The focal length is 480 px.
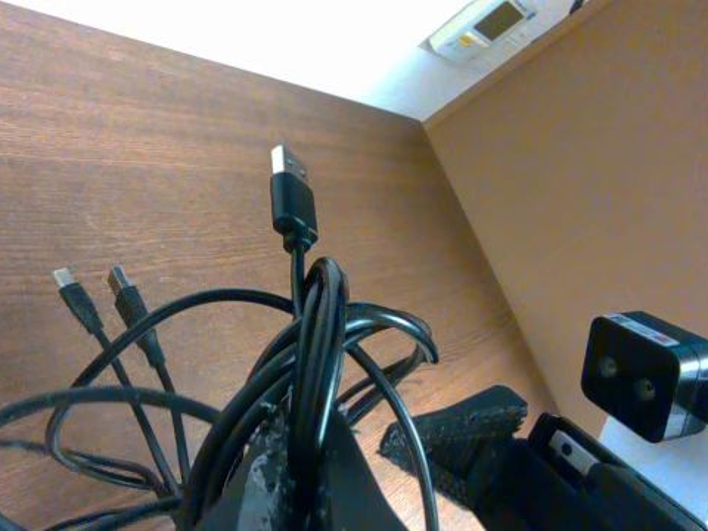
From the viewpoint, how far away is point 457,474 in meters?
0.251

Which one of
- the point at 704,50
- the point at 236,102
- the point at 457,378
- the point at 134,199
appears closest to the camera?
the point at 134,199

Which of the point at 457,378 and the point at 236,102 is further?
the point at 457,378

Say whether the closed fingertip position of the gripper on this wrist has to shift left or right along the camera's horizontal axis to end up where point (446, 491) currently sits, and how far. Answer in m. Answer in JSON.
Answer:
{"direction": "right", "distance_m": 0.056}

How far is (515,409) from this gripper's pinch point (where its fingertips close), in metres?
0.180

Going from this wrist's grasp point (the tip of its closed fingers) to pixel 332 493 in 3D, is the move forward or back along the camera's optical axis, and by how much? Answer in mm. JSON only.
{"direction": "back", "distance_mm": 31}

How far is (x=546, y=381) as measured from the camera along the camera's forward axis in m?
0.861

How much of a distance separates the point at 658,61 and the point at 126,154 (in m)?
0.775

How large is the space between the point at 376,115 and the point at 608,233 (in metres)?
0.423

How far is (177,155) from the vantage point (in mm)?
430

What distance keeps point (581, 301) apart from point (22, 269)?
2.663 ft

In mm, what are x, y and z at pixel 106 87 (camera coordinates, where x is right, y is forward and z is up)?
(-216, 401, 156)

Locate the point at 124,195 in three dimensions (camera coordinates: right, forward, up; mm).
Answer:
(-184, 370, 56)

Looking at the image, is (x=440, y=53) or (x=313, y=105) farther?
(x=440, y=53)

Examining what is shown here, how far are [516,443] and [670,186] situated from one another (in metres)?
0.672

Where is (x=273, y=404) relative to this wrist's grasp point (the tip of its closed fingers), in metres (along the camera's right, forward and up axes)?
(-0.008, 0.002, 0.005)

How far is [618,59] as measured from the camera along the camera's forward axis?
0.782 metres

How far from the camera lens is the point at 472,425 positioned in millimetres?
241

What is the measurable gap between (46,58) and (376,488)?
1.443ft

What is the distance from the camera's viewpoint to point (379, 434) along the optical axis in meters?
0.476

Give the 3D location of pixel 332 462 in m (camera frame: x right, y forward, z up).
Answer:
(-0.003, 0.072, -0.030)

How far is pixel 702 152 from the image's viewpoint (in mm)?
736

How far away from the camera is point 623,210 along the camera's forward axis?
0.795m

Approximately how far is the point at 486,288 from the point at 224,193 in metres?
0.524

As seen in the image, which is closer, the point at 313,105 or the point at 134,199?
the point at 134,199

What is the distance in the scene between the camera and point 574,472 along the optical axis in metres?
0.230

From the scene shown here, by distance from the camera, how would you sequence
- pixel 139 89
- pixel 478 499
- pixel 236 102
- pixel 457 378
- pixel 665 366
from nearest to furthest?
1. pixel 665 366
2. pixel 478 499
3. pixel 139 89
4. pixel 236 102
5. pixel 457 378
